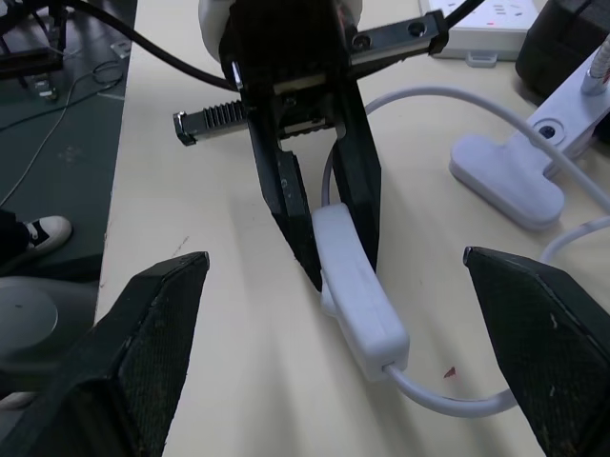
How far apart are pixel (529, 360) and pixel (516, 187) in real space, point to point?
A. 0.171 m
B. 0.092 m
A.
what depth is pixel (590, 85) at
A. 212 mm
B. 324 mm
A.
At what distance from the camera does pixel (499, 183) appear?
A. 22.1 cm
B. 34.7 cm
A.
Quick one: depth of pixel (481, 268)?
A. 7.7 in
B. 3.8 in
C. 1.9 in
B.
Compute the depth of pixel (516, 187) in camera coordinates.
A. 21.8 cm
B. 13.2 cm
A.
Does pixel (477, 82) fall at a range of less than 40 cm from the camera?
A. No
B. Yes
B.
